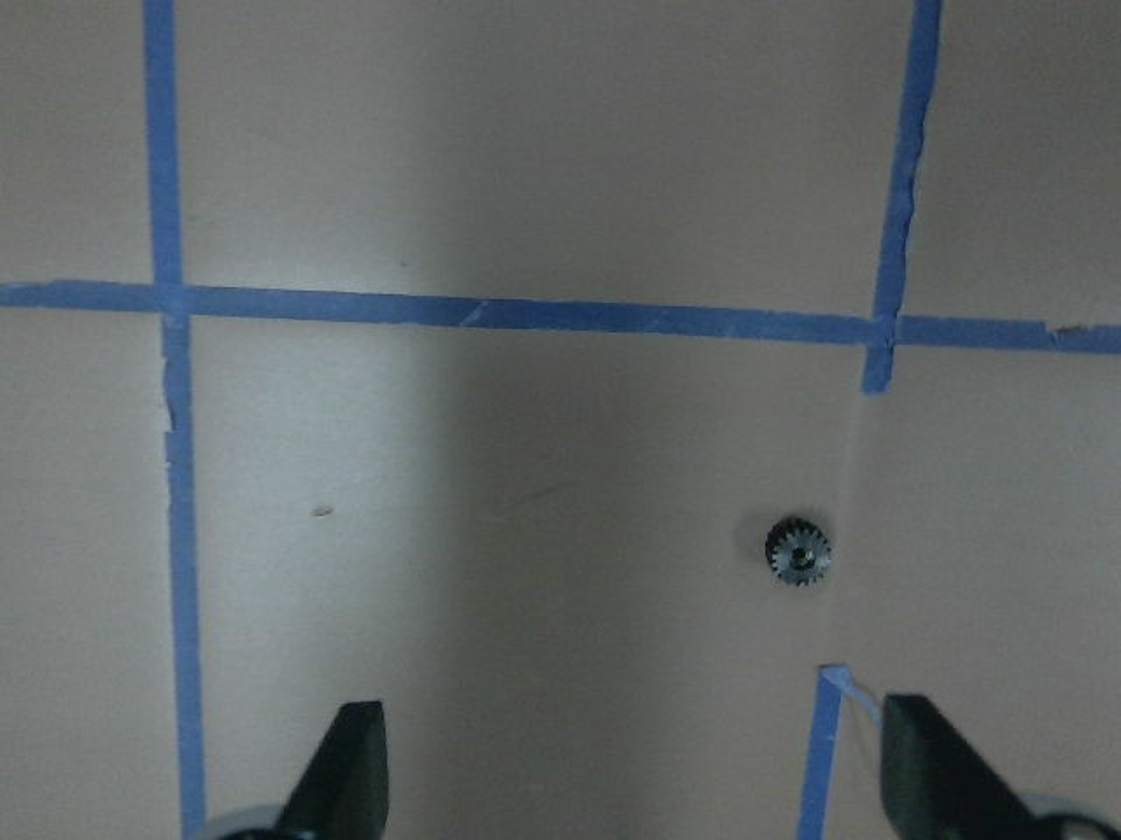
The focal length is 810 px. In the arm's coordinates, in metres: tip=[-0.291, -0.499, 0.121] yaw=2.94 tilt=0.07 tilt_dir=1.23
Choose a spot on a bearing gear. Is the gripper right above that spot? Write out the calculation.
Bearing gear: pixel (799, 555)
Where the gripper would land: (605, 517)
Gap right in the picture ≈ 0.068 m
Gap up in the picture ≈ -0.015 m
Picture right, in the arm's axes = (cos(yaw), sin(yaw)) = (cos(2.94), sin(2.94)) = (-0.980, 0.200)
Picture up, in the arm's axes = (-sin(yaw), cos(yaw)) = (-0.200, -0.980)
Move = gap right · picture right + gap up · picture up = 0.068 · (-0.980, 0.200) + (-0.015) · (-0.200, -0.980) = (-0.064, 0.028) m
Target = tip + move = (-0.291, -0.499) + (-0.064, 0.028) = (-0.355, -0.471) m
Distance to move = √((-0.064)² + 0.028²) = 0.070 m
Lined up (within 0.02 m)? 0.070 ≥ 0.02, so no
